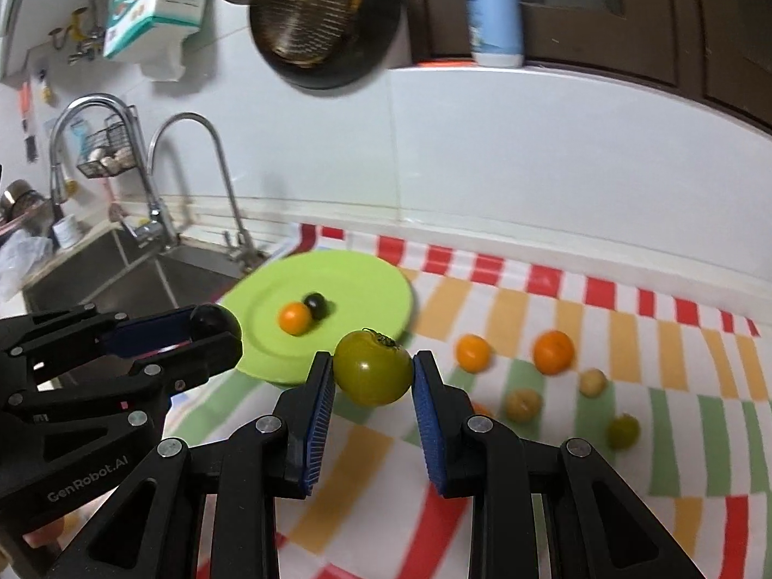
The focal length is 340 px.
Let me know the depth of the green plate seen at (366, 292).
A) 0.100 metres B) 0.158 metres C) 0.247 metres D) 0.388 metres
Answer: D
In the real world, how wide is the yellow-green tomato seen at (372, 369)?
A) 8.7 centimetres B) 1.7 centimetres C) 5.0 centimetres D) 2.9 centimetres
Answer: D
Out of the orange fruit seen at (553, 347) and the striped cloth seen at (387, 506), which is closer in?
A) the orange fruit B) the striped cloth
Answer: B
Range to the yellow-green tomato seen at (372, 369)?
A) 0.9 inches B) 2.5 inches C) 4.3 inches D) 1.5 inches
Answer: C
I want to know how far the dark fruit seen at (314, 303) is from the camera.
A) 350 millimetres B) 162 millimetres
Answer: A
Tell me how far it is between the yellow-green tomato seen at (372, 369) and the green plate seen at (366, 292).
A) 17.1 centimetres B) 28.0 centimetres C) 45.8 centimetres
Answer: B
